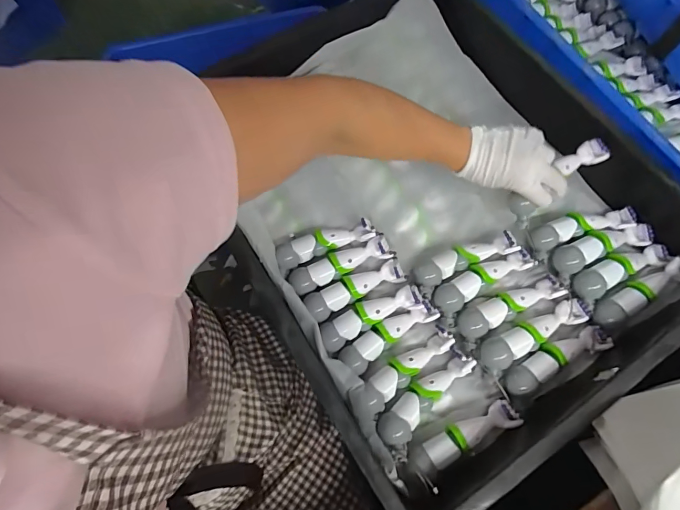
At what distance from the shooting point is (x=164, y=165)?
0.171m

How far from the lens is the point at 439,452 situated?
1.339ft

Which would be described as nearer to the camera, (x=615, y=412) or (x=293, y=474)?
(x=615, y=412)

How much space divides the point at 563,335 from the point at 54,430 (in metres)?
0.495

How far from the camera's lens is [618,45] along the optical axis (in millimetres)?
627

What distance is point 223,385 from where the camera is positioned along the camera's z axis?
403 mm

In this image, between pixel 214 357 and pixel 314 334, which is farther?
pixel 314 334

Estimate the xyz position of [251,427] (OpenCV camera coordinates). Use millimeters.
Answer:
(-97, 189, 431)

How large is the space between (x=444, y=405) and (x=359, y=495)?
0.530 feet

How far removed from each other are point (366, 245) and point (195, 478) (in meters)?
0.314

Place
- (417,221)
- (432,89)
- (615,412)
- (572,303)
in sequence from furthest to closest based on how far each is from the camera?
(432,89) → (417,221) → (572,303) → (615,412)

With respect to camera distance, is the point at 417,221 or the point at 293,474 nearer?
the point at 293,474

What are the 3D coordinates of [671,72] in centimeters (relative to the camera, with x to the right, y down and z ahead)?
(51.6, -28.3, 60.3)

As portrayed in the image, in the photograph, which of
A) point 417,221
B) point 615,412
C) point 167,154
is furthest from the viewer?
point 417,221

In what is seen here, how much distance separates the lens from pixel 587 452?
0.371 m

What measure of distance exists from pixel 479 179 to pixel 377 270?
0.544 feet

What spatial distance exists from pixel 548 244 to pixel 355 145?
30.6 cm

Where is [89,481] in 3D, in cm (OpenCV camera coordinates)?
(-11.4, 10.3, 17.9)

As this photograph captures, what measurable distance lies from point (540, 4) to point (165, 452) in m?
0.837

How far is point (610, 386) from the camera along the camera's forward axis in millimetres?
383

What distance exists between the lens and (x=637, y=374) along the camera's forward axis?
15.14 inches

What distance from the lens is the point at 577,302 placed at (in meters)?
0.468

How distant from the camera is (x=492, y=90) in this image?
596mm
